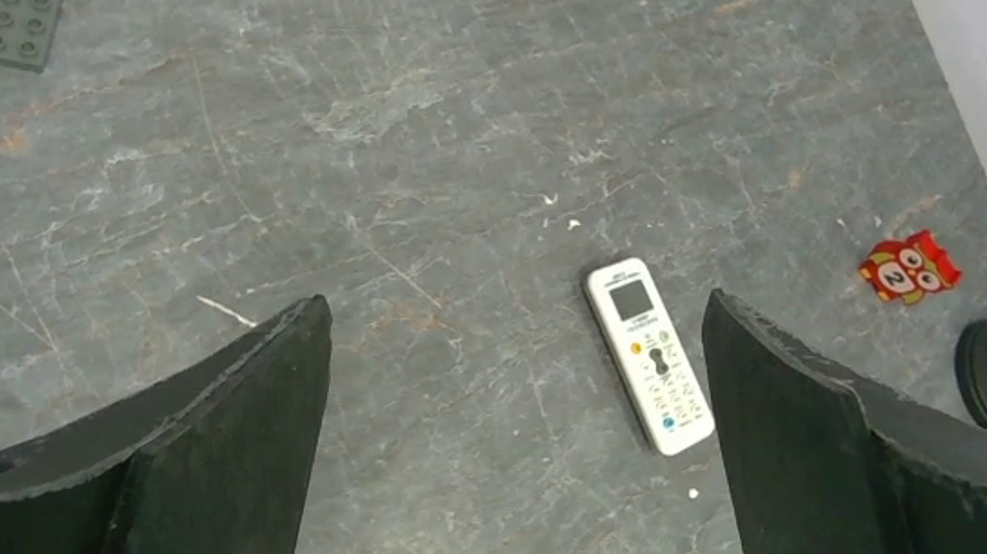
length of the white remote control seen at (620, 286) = 13.1cm.
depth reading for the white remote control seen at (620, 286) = 54.1cm.
